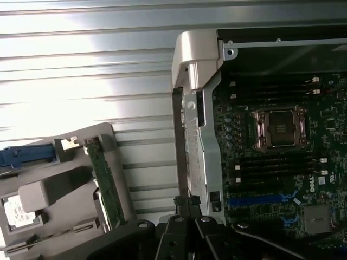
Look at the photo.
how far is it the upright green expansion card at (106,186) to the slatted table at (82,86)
17.9 cm.

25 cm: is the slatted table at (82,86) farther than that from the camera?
Yes.

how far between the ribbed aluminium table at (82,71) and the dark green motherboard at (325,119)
43.0 cm.

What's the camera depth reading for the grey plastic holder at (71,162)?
35.5 cm.

